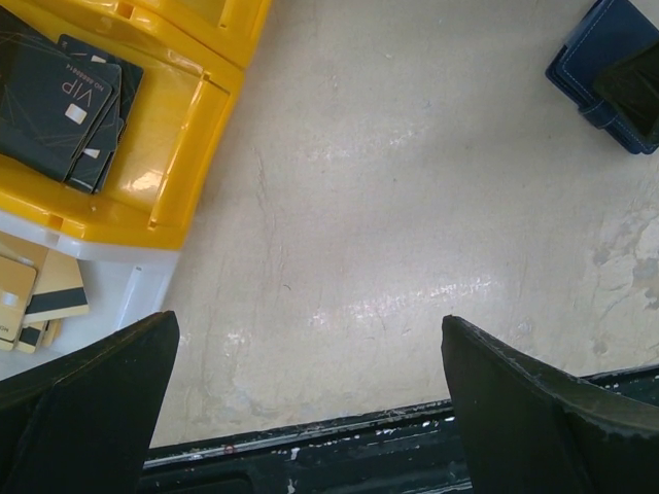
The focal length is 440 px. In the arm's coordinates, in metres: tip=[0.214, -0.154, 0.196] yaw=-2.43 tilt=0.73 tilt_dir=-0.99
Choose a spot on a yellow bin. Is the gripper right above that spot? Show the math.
Yellow bin: pixel (137, 215)
Going straight down, the gripper lands at: (288, 253)
Gap right in the picture ≈ -0.098 m
Gap up in the picture ≈ 0.029 m
Picture right, in the arm's axes = (cos(yaw), sin(yaw)) = (cos(-2.43), sin(-2.43)) = (-0.757, -0.653)
Picture up, in the arm's axes = (-sin(yaw), cos(yaw)) = (0.653, -0.757)
Move = gap right × picture right + gap up × picture up = -0.098 × (-0.757, -0.653) + 0.029 × (0.653, -0.757) = (0.093, 0.042) m
Goal = tip + move = (0.214, -0.154) + (0.093, 0.042) = (0.307, -0.112) m
Distance to move = √(0.093² + 0.042²) = 0.102 m
Lined up (within 0.02 m)? 0.102 ≥ 0.02, so no
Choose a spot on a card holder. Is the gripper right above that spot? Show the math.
Card holder: pixel (614, 33)
Going straight down, the gripper lands at: (288, 253)
Gap right in the picture ≈ 0.235 m
Gap up in the picture ≈ 0.163 m
Picture right, in the arm's axes = (cos(yaw), sin(yaw)) = (cos(-2.43), sin(-2.43)) = (-0.757, -0.653)
Picture up, in the arm's axes = (-sin(yaw), cos(yaw)) = (0.653, -0.757)
Move = gap right × picture right + gap up × picture up = 0.235 × (-0.757, -0.653) + 0.163 × (0.653, -0.757) = (-0.071, -0.277) m
Goal = tip + move = (0.214, -0.154) + (-0.071, -0.277) = (0.143, -0.431) m
Distance to move = √((-0.071)² + (-0.277)²) = 0.286 m
Lined up (within 0.02 m)? 0.286 ≥ 0.02, so no
